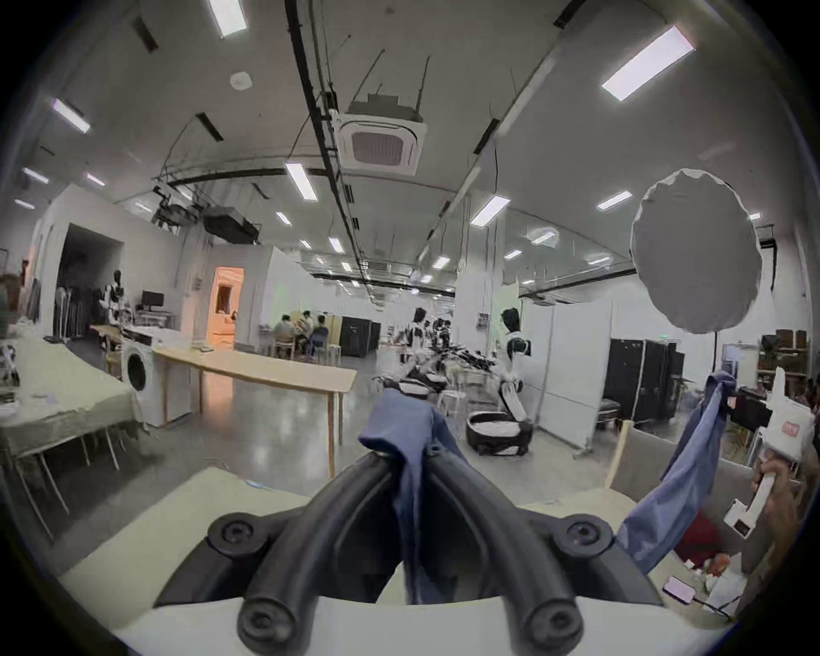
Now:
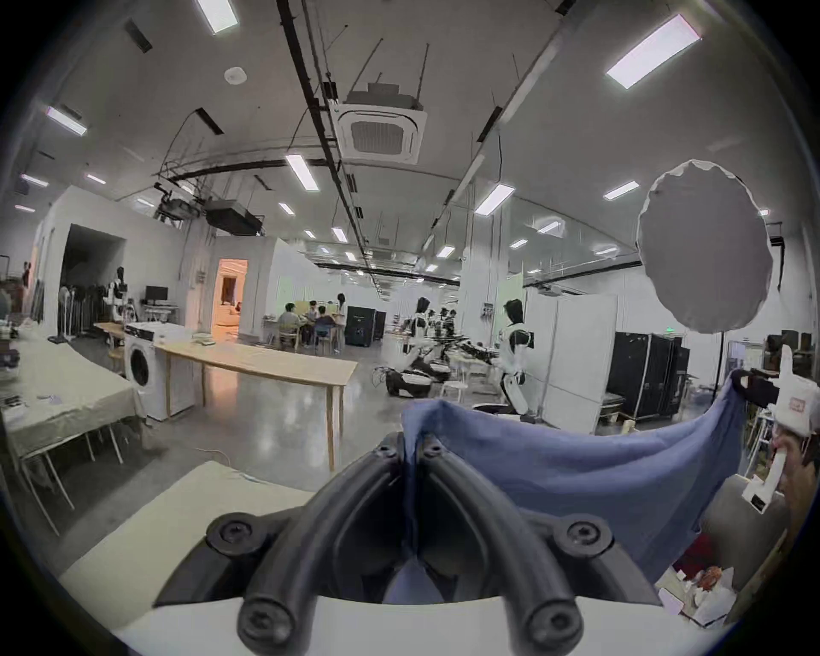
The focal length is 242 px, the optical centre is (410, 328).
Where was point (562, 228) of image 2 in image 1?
[556, 238]
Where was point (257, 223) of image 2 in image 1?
[254, 231]
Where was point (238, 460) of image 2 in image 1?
[236, 468]
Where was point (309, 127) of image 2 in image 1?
[310, 136]
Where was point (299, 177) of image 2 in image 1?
[297, 186]
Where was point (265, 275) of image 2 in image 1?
[261, 284]
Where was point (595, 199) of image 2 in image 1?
[588, 210]
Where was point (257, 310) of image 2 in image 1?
[253, 319]
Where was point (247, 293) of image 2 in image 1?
[243, 302]
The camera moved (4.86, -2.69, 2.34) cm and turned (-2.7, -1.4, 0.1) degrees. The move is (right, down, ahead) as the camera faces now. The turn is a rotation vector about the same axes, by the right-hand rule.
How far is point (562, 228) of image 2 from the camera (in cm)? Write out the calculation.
Same point in image 1: (556, 238)
Lens distortion: too large to triangulate
Depth by eye ~ 650.9 cm
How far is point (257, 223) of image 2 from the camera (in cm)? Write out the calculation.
Same point in image 1: (254, 231)
Lens distortion: too large to triangulate
Depth by eye ~ 555.5 cm
